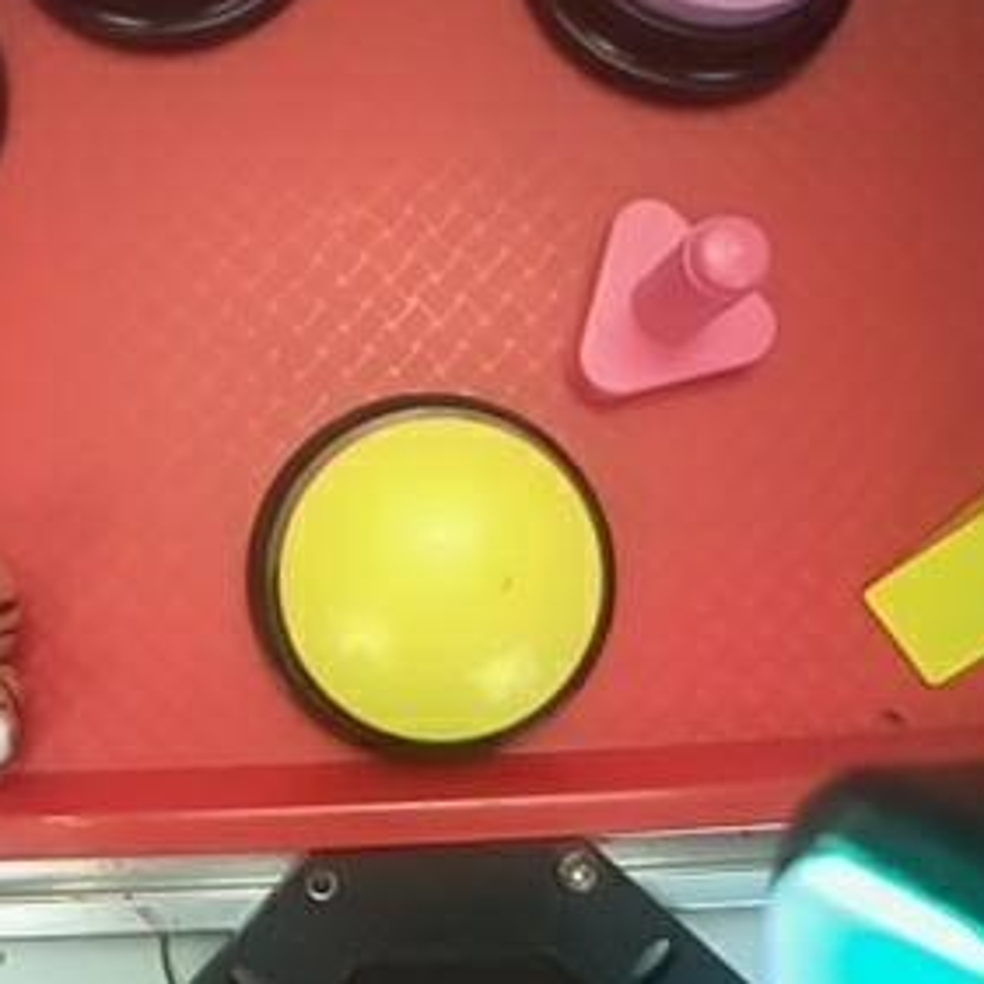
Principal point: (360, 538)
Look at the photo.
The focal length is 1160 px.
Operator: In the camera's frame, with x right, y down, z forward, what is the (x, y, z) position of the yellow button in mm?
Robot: [16, 6, 247]
